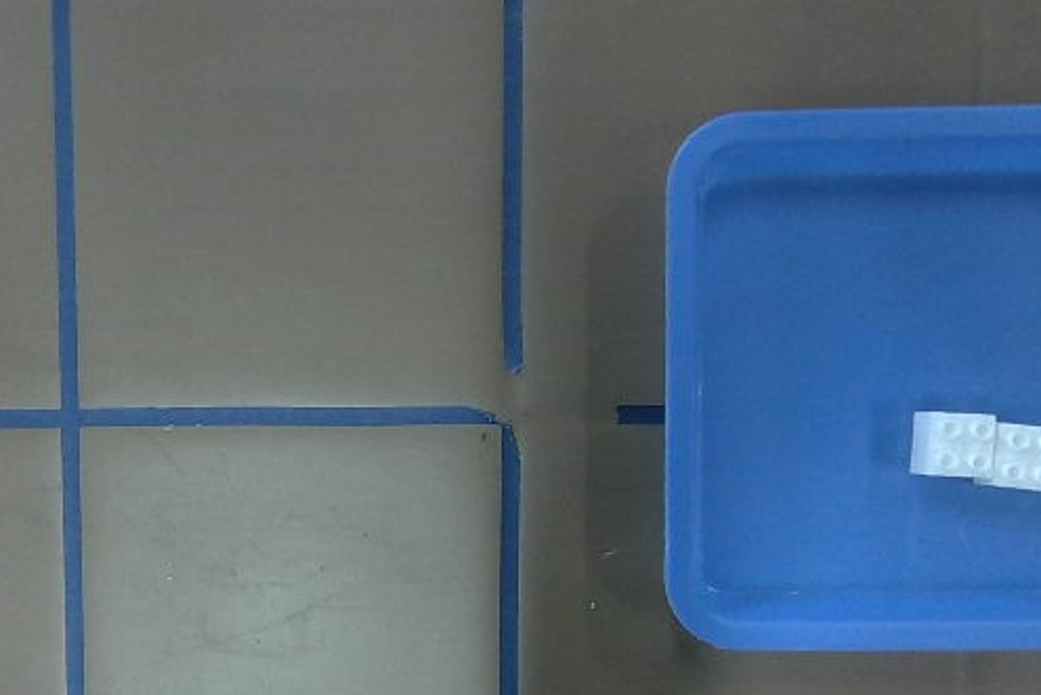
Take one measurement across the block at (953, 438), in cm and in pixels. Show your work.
True span ≈ 3.1 cm
Edge pixels: (951, 475), (956, 414)
Span in pixels = √((956 − 951)² + (475 − 414)²) = 61 px
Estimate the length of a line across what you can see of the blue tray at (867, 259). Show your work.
True span ≈ 26.5 cm
Edge pixels: (865, 110), (865, 647)
Span in pixels = 647 − 110 = 537 px
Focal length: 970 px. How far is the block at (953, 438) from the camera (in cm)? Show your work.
Distance from the camera = focal length × true span ÷ span in pixels = 970 × 3.1 ÷ 61 = 49.3 cm
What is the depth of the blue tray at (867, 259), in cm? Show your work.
Distance from the camera = focal length × true span ÷ span in pixels = 970 × 26.5 ÷ 537 = 47.9 cm
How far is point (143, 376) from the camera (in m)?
0.54
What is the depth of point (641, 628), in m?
0.53
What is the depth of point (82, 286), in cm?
53.4
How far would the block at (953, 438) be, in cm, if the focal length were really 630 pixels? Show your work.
Distance from the camera = focal length × true span ÷ span in pixels = 630 × 3.1 ÷ 61 = 32.0 cm
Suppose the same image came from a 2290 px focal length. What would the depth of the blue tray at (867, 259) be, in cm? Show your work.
Distance from the camera = focal length × true span ÷ span in pixels = 2290 × 26.5 ÷ 537 = 113.0 cm
